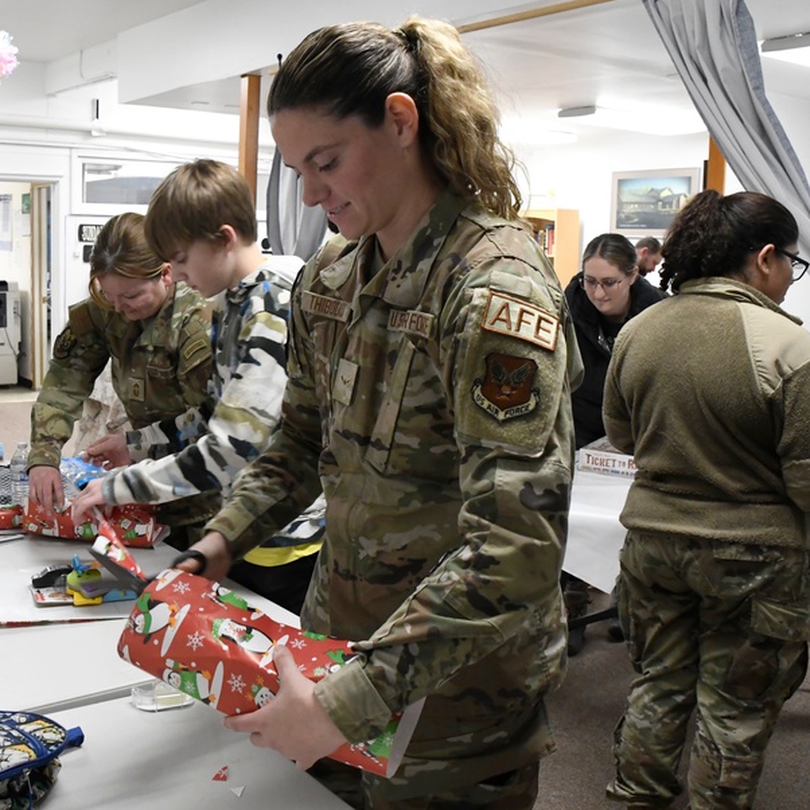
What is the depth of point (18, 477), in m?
2.45
